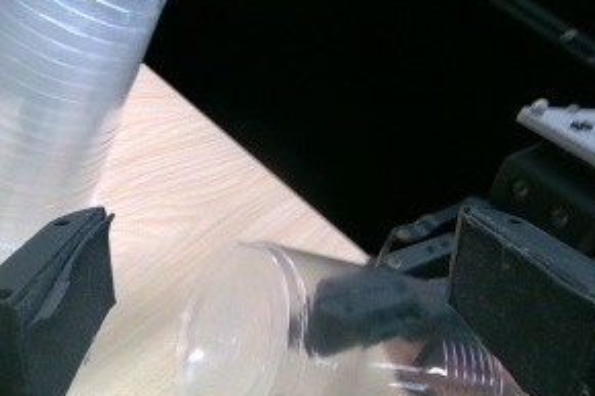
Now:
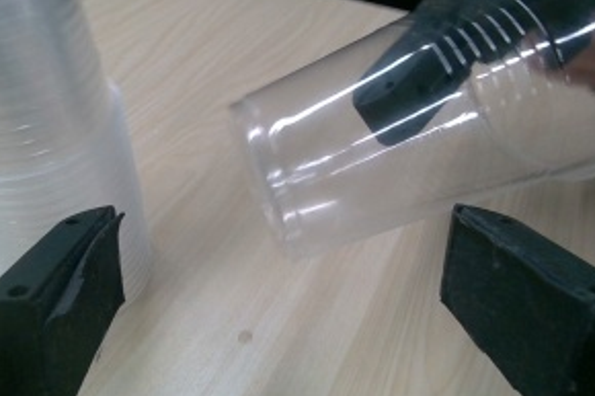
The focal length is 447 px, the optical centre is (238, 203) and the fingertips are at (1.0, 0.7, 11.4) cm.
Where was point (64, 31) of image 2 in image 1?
[99, 130]
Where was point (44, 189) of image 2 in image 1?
out of view
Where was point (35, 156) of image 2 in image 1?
out of view
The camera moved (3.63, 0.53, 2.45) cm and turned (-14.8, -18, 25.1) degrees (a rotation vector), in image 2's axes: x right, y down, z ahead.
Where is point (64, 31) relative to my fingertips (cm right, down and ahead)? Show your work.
Match in image 1: (99, 130)
Lens distortion: small
With the camera's turn undone = (99, 130) rotated by (14.8, 18, -25.1) degrees = (193, 52)
Parallax in x = 193 − 64 = 129 px
Pixels from centre = 193 − 238 = -45 px
Depth = (focal length × move right − pixels from centre × move ahead) / parallax = (447 × 3.63 − (-45) × 2.45) / 129 = (1622.61 − (-110.25)) / 129 = 1732.86 / 129 = 13.4 cm
Right of the camera = (x − centre x) × depth / focal length = (64 − 238) × 13.4 / 447 = -5.2 cm
Down from the camera = (y − centre y) × depth / focal length = (31 − 203) × 13.4 / 447 = -5.2 cm
Offset = (right, down, depth) − fingertips = (-5.2, -5.2, 13.4) − (1.0, 0.7, 11.4) = (-6.2, -5.9, 2.0) cm
Between the fingers? no
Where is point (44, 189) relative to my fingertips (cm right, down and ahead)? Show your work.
Match in image 1: out of view, so can't triangulate
Depth by eye ≈ 14.5 cm
Right of the camera = (x − centre x) × depth / focal length = (44 − 238) × 14.5 / 447 = -6.3 cm
Down from the camera = (y − centre y) × depth / focal length = (189 − 203) × 14.5 / 447 = -0.5 cm
Offset = (right, down, depth) − fingertips = (-6.3, -0.5, 14.5) − (1.0, 0.7, 11.4) = (-7.3, -1.2, 3.1) cm
Between the fingers? no
